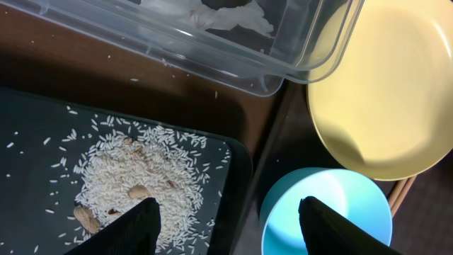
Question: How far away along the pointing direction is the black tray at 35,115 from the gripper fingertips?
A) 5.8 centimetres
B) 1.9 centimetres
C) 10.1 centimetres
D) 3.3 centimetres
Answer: C

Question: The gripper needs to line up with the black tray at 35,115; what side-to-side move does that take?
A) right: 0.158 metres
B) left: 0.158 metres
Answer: B

